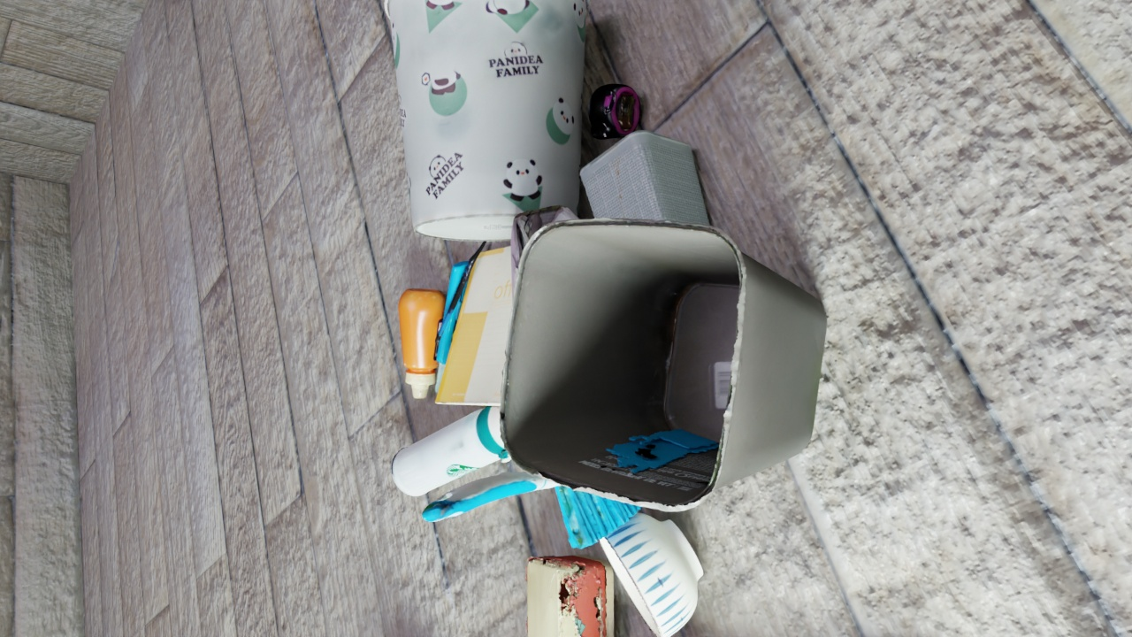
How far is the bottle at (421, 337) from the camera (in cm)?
109.9
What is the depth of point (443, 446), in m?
0.964
